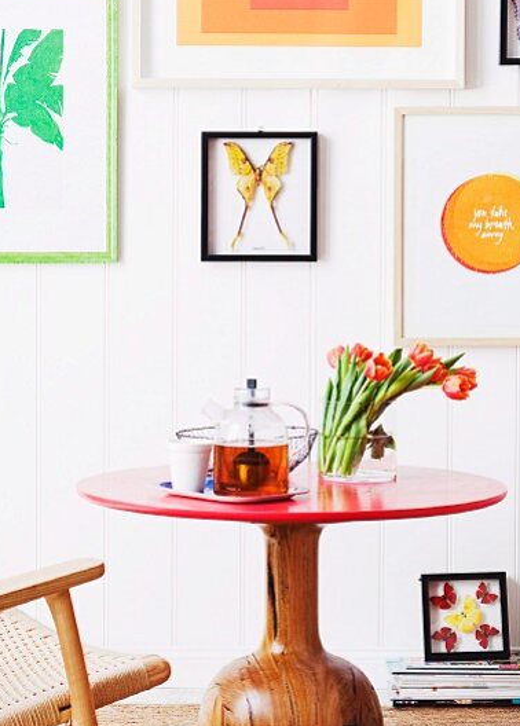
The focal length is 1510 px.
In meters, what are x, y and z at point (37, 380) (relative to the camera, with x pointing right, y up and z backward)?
(-0.54, -0.04, -3.66)

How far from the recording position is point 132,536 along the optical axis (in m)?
3.69

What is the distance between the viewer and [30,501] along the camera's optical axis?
3.67 m

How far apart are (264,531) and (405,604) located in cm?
83

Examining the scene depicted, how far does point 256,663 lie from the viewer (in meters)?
2.90

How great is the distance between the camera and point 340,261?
11.9 feet

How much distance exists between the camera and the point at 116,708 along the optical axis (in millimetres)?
3558

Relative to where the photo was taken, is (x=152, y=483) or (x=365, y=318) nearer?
(x=152, y=483)

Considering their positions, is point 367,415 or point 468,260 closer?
point 367,415

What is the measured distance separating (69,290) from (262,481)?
115 cm

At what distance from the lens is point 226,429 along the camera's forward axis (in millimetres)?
2728

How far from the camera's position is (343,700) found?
285cm

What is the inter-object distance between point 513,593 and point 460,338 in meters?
0.63

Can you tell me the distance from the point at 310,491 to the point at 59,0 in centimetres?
148

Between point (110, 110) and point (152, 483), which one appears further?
point (110, 110)

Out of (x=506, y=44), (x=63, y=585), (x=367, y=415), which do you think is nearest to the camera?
(x=63, y=585)

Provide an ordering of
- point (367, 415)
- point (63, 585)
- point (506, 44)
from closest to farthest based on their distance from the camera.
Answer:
point (63, 585) < point (367, 415) < point (506, 44)

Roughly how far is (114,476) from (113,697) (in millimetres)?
748

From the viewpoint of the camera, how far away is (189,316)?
364 centimetres

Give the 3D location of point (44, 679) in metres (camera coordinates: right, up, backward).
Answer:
(-0.33, -0.49, -2.36)

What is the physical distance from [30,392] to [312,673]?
1.16 metres

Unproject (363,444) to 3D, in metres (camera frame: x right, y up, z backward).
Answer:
(0.20, -0.16, -2.89)

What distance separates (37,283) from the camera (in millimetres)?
3653
